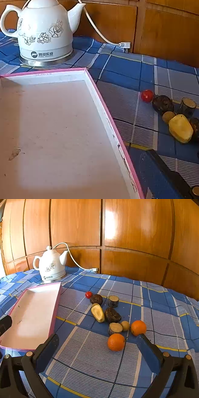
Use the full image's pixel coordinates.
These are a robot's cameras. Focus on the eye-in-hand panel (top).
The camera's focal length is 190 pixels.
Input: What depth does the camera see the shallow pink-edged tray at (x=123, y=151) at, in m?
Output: 0.229 m
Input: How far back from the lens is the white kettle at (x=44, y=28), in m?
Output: 0.401 m
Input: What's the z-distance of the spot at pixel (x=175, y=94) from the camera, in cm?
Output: 40.9 cm
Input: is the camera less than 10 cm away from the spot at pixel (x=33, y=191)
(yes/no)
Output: No
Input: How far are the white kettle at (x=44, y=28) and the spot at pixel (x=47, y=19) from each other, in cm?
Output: 2.4 cm
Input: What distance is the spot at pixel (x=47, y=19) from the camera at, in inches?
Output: 15.7 in
